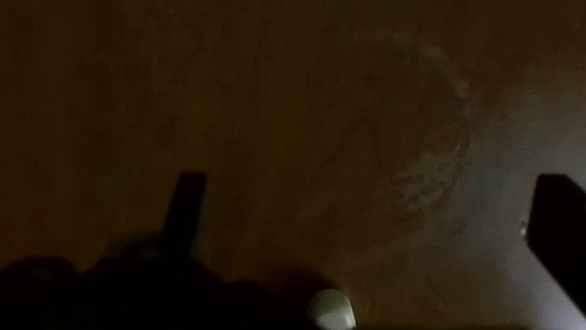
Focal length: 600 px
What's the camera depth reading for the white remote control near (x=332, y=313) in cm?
42.9 cm

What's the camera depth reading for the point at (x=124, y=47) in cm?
32.8 cm

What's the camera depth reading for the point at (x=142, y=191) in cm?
37.8 cm

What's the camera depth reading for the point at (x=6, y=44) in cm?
31.9 cm

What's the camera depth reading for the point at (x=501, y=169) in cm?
39.8 cm

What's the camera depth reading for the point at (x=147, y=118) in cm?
35.2 cm

